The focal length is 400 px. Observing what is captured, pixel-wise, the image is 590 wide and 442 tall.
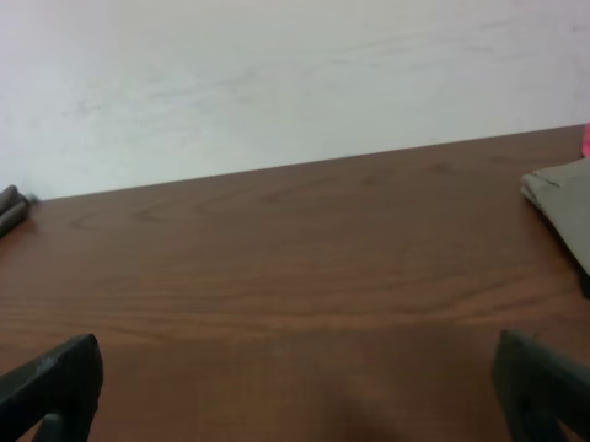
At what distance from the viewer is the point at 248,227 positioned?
482 mm

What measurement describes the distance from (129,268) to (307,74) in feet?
1.097

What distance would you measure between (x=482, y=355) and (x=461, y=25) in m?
0.406

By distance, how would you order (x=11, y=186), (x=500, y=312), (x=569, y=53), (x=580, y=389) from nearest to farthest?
(x=580, y=389)
(x=500, y=312)
(x=569, y=53)
(x=11, y=186)

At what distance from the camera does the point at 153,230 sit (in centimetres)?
52.3

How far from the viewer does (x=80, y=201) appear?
2.148 ft

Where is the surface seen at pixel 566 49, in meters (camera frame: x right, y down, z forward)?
(0.340, -0.215, 0.495)

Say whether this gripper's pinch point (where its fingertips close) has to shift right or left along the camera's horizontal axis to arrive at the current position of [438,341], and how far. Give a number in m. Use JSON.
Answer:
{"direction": "right", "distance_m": 0.106}

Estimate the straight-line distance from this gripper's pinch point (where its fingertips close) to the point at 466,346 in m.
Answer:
0.233

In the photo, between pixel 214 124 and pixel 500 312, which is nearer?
pixel 500 312

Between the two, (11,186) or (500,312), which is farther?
(11,186)

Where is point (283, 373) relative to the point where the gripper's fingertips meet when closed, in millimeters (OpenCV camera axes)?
(-8, 79, 201)

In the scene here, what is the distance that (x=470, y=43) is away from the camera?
500 mm

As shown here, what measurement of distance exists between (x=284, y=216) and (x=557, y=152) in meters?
0.348

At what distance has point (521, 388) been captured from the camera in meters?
0.080

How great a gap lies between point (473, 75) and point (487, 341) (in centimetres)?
37.7

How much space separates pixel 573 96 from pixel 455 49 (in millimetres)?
173

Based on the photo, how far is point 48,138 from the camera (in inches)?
24.54

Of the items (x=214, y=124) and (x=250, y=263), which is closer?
(x=250, y=263)

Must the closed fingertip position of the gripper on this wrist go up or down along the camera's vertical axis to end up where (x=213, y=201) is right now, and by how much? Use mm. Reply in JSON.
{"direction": "up", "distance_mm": 61}

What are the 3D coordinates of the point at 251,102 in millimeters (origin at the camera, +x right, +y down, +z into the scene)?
(-61, -167, 560)

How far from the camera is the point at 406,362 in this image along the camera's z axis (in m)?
0.283

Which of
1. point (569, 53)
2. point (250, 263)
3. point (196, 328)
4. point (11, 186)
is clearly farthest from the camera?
point (11, 186)

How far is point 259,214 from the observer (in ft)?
1.651

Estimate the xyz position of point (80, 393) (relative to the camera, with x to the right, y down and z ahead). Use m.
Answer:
(-0.049, 0.039, 0.090)

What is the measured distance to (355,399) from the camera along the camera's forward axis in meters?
0.267

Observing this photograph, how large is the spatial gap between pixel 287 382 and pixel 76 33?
1.750 feet
